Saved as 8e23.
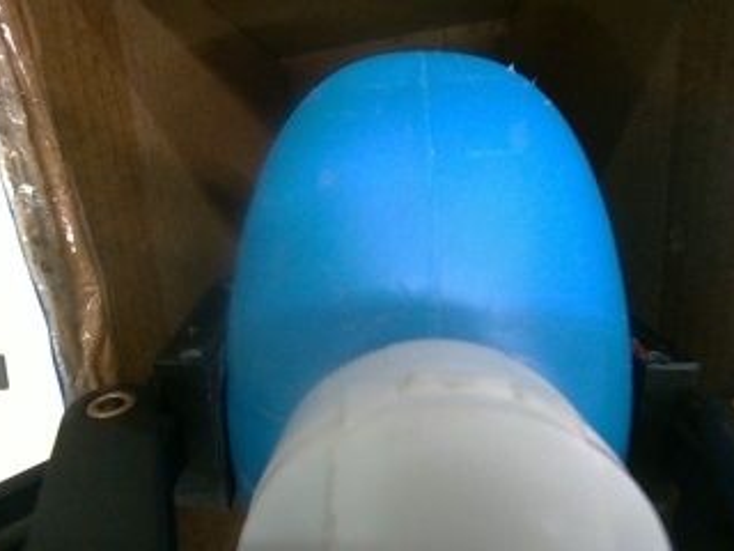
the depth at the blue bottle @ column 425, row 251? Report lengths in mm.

I'd estimate 71 mm.

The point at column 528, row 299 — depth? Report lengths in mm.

Somewhere near 72 mm.

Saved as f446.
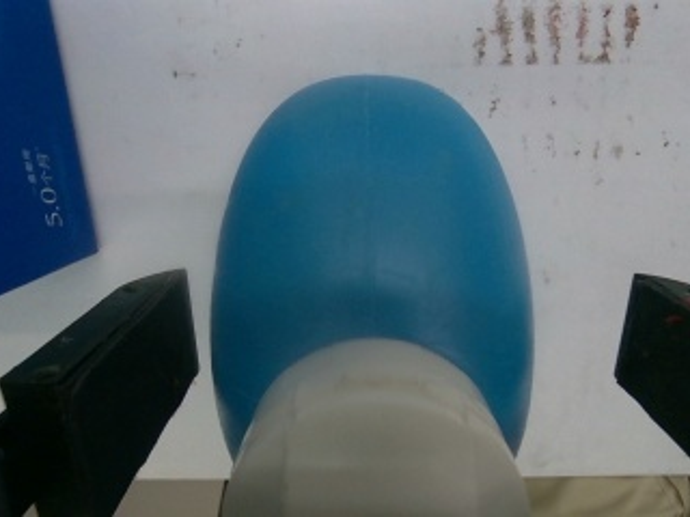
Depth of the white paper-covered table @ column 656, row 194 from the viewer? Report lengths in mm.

It's roughly 223 mm from the lens.

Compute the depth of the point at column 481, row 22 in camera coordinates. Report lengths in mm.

Its depth is about 205 mm.

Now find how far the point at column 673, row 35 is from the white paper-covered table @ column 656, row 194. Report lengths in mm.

About 72 mm, straight-line.

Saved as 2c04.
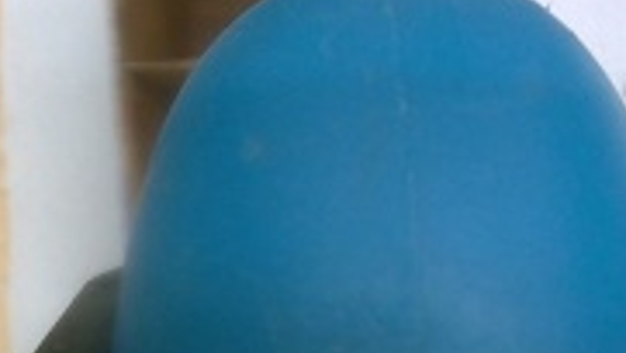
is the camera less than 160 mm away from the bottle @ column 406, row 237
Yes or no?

yes

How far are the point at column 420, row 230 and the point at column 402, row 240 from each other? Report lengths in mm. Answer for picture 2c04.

roughly 2 mm

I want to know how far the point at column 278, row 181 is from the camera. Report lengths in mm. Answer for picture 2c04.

Its depth is about 77 mm.

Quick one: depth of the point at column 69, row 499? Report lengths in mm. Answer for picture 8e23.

I'd estimate 53 mm.

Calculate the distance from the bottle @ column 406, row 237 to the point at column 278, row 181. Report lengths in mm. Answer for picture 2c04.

Around 14 mm.

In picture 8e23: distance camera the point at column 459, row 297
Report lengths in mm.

I'd say 70 mm.

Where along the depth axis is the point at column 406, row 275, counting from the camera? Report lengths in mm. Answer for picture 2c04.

Maybe 71 mm.

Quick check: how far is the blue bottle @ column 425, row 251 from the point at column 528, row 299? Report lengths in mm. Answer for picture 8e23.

roughly 17 mm

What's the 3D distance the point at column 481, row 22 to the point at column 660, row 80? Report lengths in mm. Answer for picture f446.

About 87 mm.

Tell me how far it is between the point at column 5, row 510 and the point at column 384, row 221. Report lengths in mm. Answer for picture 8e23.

Close to 64 mm.

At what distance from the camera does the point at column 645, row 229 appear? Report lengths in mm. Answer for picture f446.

It's about 227 mm away.

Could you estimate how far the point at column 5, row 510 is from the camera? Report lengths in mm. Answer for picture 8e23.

The depth is 64 mm.

